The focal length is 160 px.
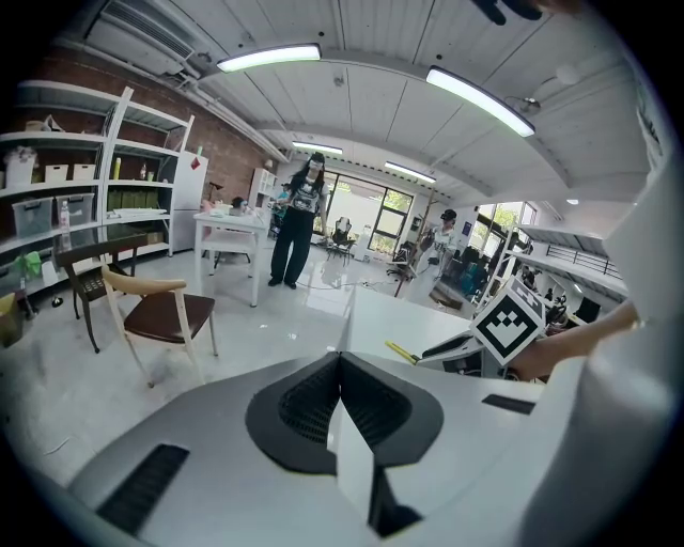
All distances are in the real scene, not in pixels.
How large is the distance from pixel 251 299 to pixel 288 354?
78.7 centimetres

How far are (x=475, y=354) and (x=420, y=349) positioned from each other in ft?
0.56

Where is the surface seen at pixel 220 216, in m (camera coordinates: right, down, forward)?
(-0.956, -0.479, 1.087)

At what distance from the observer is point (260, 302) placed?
1579 mm

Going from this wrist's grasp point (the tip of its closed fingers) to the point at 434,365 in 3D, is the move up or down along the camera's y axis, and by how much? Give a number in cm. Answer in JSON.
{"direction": "down", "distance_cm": 8.5}

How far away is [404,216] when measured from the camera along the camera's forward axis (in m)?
4.34

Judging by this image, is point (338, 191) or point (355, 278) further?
point (338, 191)

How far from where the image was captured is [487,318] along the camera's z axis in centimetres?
15.6

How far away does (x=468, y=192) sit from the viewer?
336.9 cm

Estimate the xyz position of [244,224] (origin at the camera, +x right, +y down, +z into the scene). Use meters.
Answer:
(-0.755, -0.403, 1.143)

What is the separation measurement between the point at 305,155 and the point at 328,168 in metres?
0.82

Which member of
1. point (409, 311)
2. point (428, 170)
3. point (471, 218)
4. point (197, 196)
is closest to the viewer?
point (409, 311)

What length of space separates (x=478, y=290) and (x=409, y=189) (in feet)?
11.85

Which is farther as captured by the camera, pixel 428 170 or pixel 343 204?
pixel 343 204

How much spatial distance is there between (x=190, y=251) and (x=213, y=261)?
3.271 feet

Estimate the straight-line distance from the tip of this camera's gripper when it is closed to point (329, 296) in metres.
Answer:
2.12

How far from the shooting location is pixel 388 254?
15.180 feet

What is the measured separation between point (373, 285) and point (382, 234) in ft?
6.70

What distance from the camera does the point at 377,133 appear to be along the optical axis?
2.46m

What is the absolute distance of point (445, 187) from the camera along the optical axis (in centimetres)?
367.1

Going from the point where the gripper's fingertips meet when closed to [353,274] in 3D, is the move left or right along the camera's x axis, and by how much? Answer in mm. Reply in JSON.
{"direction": "right", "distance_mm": 298}

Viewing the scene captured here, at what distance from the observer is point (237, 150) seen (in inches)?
110.88

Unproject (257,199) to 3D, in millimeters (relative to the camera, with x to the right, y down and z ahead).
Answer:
(-2297, -2137, 3976)

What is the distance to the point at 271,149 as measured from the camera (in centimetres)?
341.8

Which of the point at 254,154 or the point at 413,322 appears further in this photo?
the point at 254,154

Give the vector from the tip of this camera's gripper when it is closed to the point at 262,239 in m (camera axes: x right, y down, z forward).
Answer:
(-0.647, -0.351, 1.140)

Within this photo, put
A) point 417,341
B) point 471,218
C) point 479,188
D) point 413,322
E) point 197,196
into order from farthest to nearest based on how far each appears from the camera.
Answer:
point 471,218, point 479,188, point 197,196, point 413,322, point 417,341
